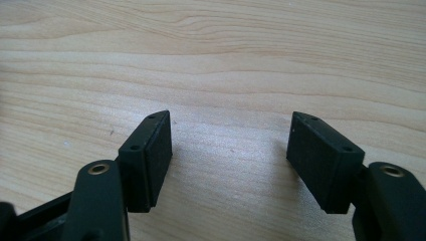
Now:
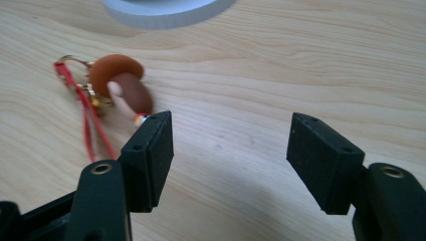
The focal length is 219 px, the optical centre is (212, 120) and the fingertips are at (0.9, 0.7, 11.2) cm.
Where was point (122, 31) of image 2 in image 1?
out of view
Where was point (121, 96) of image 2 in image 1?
out of view
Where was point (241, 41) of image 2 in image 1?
[119, 10]
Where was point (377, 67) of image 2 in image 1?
[272, 29]
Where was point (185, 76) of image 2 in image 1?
[38, 57]
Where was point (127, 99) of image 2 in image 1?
out of view
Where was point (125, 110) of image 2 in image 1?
out of view
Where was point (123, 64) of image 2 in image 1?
out of view
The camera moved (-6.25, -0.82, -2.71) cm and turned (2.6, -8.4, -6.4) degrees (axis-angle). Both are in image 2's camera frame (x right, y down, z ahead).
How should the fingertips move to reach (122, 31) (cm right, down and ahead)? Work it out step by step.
Match in image 1: out of view, so can't triangulate
Depth ≈ 22.2 cm
Right of the camera = (x - centre x) * depth / focal length = (122 - 212) * 22.2 / 219 = -9.1 cm
Down from the camera = (y - centre y) * depth / focal length = (31 - 120) * 22.2 / 219 = -9.0 cm
Offset = (right, down, depth) - fingertips = (-9.1, -9.0, 22.2) - (0.9, 0.7, 11.2) = (-10.0, -9.7, 11.0) cm
Between the fingers? no
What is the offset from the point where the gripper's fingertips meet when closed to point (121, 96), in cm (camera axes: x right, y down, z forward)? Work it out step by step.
Match in image 1: out of view, so can't triangulate
Depth ≈ 14.3 cm
Right of the camera = (x - centre x) * depth / focal length = (121 - 212) * 14.3 / 219 = -5.9 cm
Down from the camera = (y - centre y) * depth / focal length = (96 - 120) * 14.3 / 219 = -1.6 cm
Offset = (right, down, depth) - fingertips = (-5.9, -1.6, 14.3) - (0.9, 0.7, 11.2) = (-6.8, -2.3, 3.1) cm
Between the fingers? no
